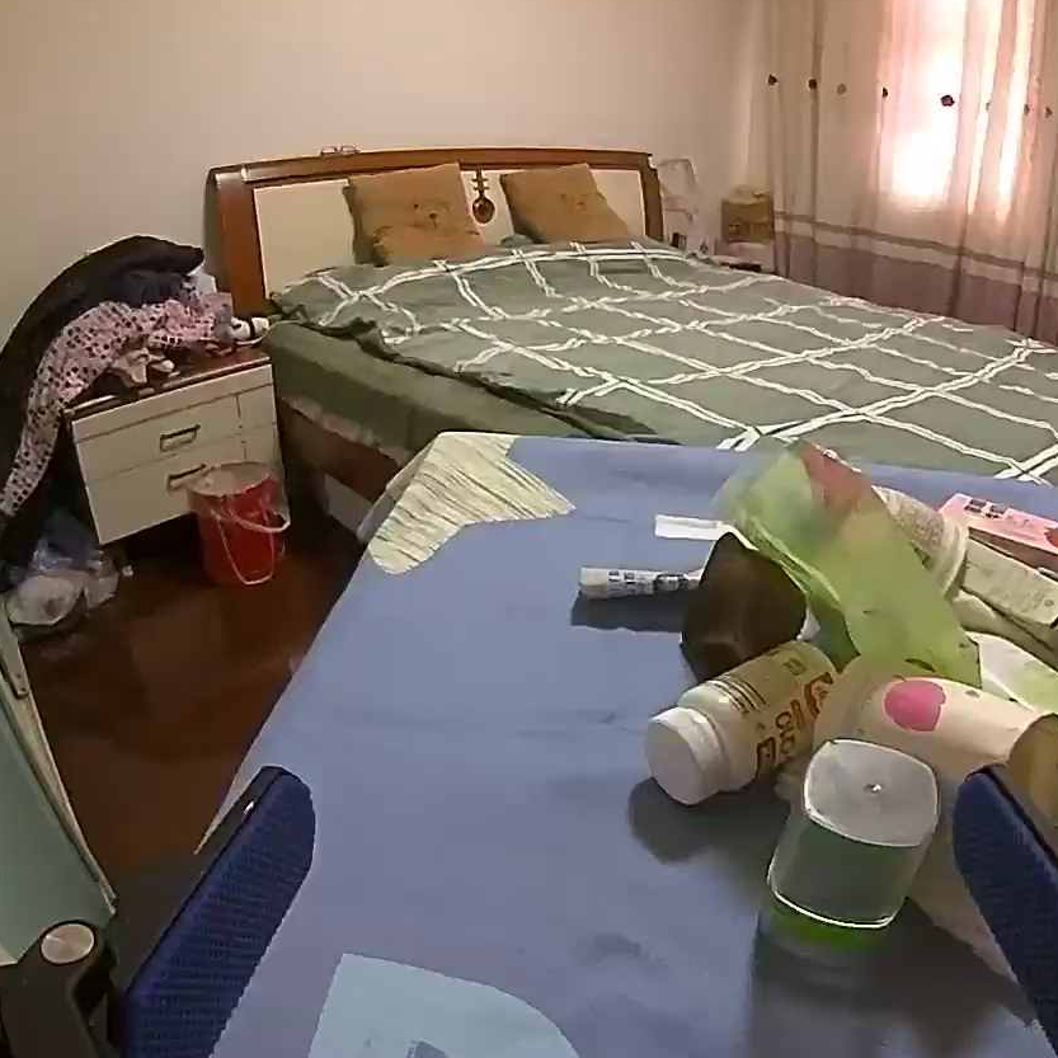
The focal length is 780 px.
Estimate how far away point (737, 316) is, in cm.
218.0
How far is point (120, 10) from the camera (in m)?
1.49
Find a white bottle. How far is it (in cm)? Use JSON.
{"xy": [743, 725], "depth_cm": 31.3}
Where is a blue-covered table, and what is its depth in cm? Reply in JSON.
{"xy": [502, 719], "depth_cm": 37.0}
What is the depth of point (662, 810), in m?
0.32
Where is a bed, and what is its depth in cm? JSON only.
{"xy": [692, 351], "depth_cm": 177.4}
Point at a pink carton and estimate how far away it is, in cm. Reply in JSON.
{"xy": [1023, 531], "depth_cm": 48.1}
